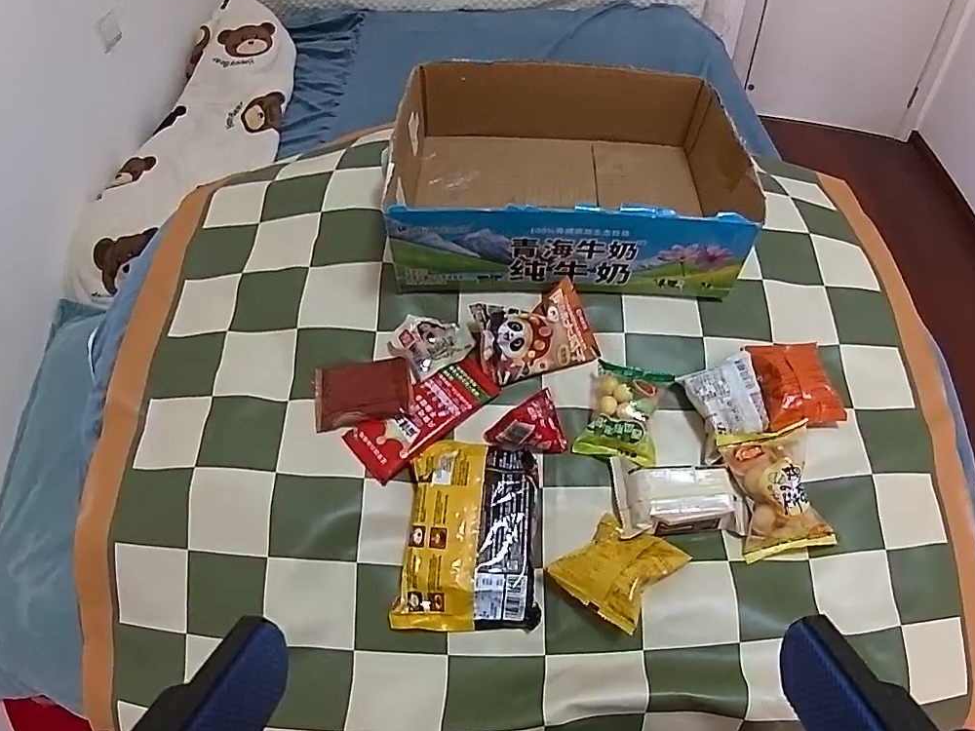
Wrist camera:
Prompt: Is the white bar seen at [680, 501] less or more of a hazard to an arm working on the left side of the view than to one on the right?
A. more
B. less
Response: B. less

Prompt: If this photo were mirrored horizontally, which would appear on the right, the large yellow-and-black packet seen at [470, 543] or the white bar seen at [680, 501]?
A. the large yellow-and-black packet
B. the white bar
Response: A. the large yellow-and-black packet

